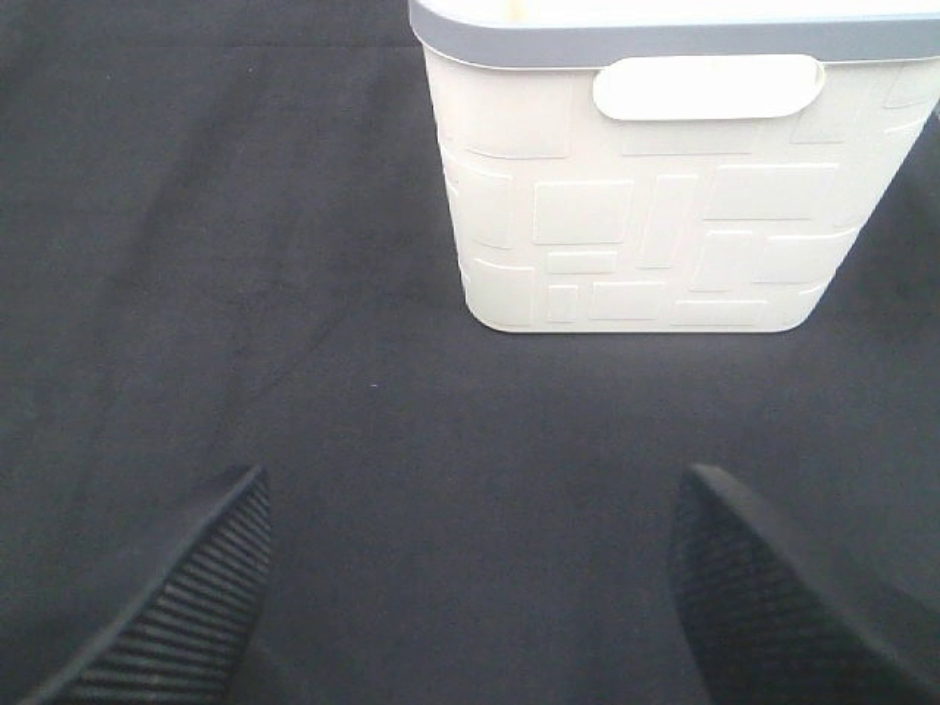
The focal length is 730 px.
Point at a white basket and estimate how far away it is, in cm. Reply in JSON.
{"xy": [661, 193], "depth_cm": 37.3}
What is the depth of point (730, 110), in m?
0.325
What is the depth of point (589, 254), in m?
0.414
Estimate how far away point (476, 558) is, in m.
0.384
